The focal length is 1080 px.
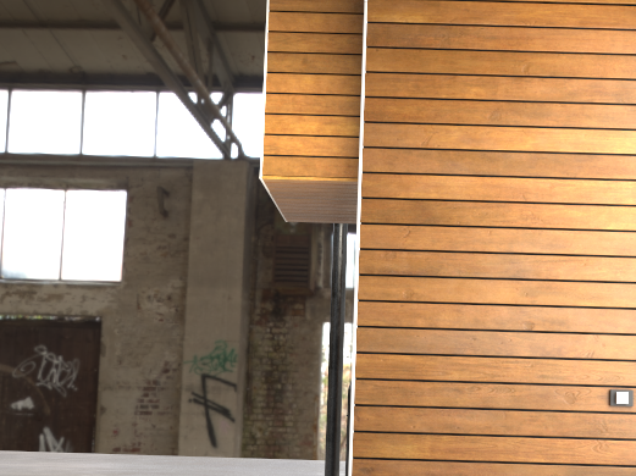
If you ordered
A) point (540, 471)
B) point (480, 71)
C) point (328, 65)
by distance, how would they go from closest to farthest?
point (540, 471) < point (480, 71) < point (328, 65)

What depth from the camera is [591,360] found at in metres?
5.43

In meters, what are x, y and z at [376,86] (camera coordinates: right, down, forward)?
(0.31, -0.79, 5.72)

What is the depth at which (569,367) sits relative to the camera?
542 cm

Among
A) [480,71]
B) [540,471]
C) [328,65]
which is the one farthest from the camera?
[328,65]

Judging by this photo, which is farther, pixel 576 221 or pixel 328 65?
pixel 328 65

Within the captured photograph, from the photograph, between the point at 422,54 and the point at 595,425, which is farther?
the point at 422,54

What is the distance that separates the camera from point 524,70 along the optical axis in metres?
5.67

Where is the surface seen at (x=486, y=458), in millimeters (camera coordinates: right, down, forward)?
(852, 1115, 5375)

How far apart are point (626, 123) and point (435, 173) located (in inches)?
40.7

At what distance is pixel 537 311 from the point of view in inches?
216

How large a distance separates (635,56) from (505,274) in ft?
4.40

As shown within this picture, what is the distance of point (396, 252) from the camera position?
5575 mm

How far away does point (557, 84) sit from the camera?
5.65m

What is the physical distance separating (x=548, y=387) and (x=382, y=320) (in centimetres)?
91

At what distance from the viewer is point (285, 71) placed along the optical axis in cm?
700

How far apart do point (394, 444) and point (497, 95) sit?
6.20ft

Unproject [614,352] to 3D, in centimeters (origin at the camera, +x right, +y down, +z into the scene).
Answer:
(152, 58, 541)

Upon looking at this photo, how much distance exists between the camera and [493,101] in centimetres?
566

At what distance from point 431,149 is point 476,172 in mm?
267

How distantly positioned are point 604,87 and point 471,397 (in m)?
1.77

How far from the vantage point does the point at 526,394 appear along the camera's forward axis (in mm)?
5409

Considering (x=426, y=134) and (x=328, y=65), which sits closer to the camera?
(x=426, y=134)
